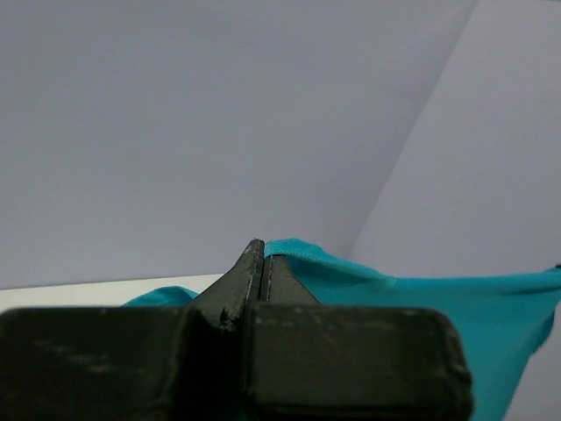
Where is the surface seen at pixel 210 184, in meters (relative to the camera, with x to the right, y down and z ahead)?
(-0.159, -0.067, 0.788)

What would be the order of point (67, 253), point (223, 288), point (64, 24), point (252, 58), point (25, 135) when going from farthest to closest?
1. point (67, 253)
2. point (252, 58)
3. point (25, 135)
4. point (64, 24)
5. point (223, 288)

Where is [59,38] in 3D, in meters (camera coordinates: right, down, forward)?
(-0.341, -0.270, 0.524)

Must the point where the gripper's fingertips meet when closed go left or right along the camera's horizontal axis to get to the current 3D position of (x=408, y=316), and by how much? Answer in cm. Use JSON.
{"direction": "right", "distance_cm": 1.9}

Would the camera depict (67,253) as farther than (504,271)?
No

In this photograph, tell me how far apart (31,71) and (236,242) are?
560mm

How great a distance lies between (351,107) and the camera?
0.840 metres

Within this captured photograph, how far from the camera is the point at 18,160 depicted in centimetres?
59.1

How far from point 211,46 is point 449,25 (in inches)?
23.67

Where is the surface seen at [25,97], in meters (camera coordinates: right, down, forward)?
(-0.409, -0.186, 0.547)

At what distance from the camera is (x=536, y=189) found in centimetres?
74.4

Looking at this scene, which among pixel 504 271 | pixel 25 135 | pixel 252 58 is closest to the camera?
pixel 25 135

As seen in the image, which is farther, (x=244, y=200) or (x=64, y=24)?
(x=244, y=200)

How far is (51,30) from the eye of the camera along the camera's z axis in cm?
51.5

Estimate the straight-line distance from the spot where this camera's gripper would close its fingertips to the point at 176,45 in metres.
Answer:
0.576

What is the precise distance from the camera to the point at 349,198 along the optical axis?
102.4cm

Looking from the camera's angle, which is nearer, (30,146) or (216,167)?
(30,146)

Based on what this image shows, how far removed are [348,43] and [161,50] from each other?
393 mm

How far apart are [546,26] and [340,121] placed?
0.474 metres

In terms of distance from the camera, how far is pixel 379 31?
760mm

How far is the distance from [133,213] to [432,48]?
81.8cm

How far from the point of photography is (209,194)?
801 mm

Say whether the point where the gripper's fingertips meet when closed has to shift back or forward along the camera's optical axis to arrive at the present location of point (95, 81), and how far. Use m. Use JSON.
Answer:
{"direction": "forward", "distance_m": 0.426}

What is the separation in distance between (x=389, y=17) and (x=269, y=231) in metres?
0.586

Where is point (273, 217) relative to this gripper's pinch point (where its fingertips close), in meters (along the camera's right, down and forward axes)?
(-0.014, -0.005, 0.781)

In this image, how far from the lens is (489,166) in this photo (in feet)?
2.719

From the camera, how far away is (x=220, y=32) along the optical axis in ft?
2.030
